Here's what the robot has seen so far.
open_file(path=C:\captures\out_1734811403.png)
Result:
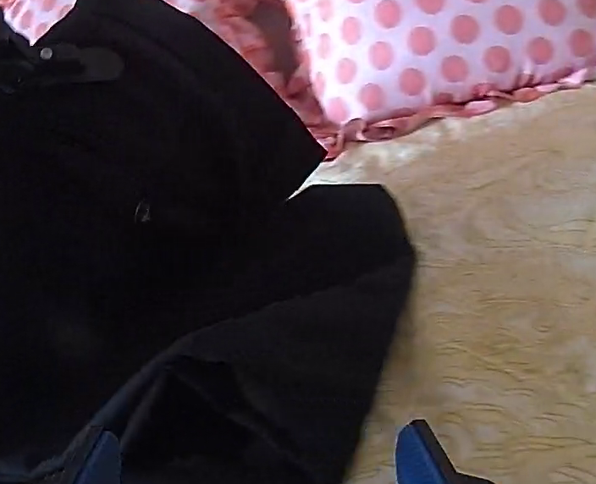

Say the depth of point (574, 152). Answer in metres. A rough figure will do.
0.29 m
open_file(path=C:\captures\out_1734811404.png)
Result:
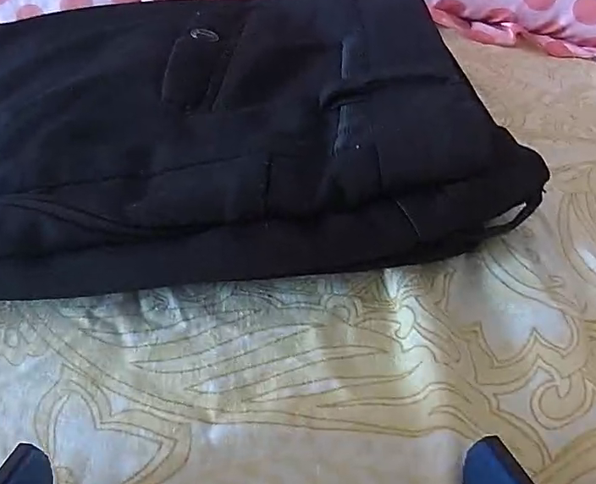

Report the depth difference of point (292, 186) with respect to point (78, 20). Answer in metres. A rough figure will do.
-0.12 m
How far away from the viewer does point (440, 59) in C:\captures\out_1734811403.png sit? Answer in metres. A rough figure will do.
0.46 m
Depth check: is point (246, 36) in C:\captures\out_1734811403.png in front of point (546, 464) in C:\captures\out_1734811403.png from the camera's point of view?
No
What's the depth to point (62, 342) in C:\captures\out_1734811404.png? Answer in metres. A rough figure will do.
0.14 m
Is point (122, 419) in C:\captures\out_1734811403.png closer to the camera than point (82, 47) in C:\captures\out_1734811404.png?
Yes
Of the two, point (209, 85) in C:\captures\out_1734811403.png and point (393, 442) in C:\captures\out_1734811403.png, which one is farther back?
Point (209, 85) in C:\captures\out_1734811403.png
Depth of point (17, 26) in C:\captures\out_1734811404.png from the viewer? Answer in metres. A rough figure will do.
0.27 m
